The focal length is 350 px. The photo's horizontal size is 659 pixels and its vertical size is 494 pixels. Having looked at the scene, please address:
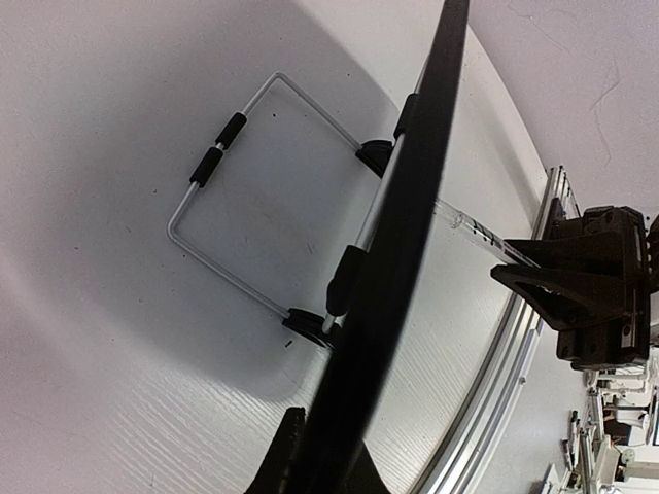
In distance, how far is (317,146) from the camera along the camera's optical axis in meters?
0.272

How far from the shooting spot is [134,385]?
0.170m

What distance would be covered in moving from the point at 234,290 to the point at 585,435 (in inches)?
35.00

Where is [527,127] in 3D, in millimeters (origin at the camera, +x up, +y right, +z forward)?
(233, 424, 607)

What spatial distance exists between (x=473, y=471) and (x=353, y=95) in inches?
16.68

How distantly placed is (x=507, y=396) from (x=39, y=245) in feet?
1.601

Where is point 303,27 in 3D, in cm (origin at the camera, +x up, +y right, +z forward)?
(19.9, -1.6, 28.6)

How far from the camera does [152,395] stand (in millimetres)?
175

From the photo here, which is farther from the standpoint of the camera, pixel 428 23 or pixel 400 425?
pixel 428 23

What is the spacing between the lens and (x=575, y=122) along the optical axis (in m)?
0.535

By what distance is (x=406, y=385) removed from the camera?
0.951ft

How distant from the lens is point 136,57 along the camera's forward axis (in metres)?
0.196

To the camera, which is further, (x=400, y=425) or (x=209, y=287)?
(x=400, y=425)

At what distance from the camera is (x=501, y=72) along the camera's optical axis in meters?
0.568

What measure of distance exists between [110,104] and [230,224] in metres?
0.113

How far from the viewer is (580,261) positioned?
167 mm

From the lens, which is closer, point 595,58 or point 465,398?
point 465,398
